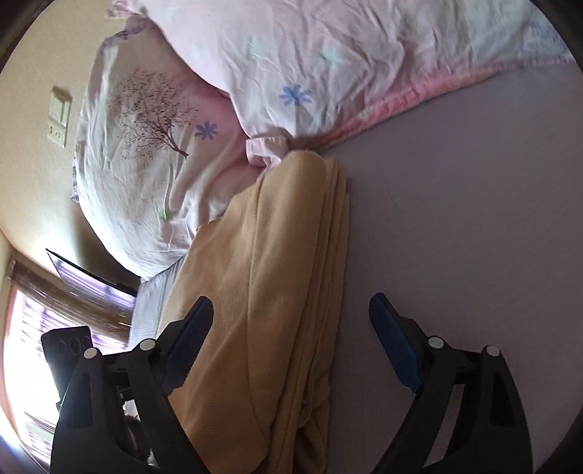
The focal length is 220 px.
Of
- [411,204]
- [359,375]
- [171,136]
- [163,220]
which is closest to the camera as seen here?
[359,375]

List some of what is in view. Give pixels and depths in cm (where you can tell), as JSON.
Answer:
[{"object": "floral pillows", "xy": [328, 55], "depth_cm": 11.8}, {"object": "garment", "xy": [277, 277]}]

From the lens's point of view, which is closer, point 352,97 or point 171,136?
point 352,97

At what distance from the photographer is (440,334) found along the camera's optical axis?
0.085 m

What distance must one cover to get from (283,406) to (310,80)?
214mm

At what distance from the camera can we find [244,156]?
24.8 cm

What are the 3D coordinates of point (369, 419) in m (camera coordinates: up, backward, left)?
(-0.096, -0.085, -0.041)

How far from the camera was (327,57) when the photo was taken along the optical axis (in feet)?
0.394

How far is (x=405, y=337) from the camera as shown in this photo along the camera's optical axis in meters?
0.074

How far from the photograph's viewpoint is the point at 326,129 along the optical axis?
0.191 metres

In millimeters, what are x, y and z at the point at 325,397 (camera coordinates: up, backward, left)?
(-92, -105, -20)

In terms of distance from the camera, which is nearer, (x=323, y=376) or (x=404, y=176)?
(x=323, y=376)

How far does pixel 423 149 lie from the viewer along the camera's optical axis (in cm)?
13.5

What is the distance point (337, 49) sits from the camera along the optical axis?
4.45 inches

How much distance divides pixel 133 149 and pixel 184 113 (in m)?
0.082

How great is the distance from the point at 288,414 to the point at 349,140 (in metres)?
0.221

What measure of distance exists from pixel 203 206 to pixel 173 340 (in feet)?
0.688

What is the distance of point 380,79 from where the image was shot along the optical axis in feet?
0.442
